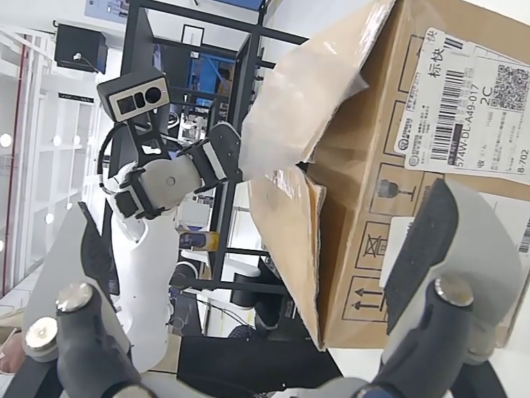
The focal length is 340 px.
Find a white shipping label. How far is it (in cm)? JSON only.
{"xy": [481, 115], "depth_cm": 21.9}
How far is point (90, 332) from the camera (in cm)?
7.0
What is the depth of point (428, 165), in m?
0.220
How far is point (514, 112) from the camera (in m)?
0.224
